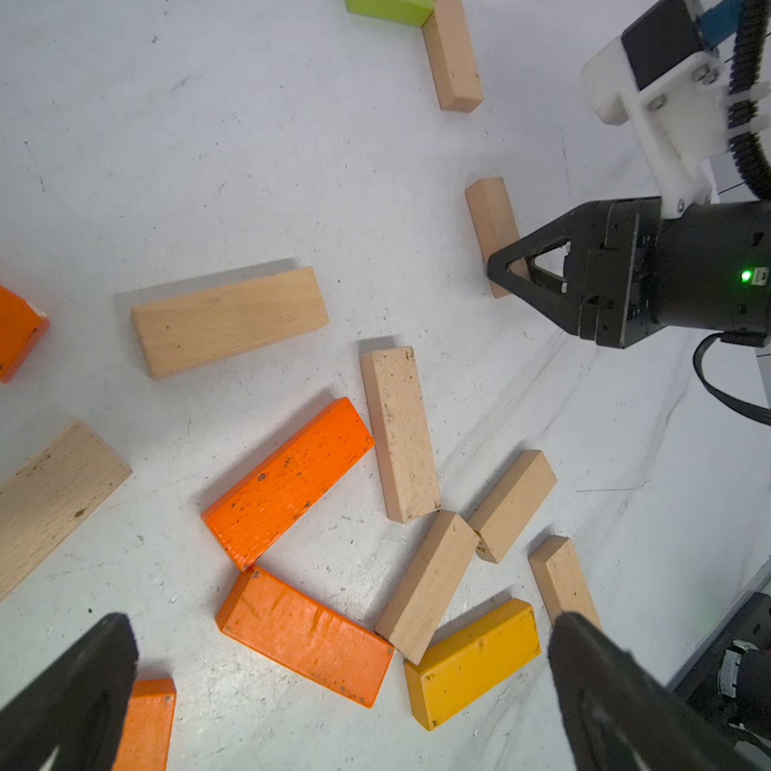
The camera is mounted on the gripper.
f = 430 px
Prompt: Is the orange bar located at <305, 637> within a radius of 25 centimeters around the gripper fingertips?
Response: yes

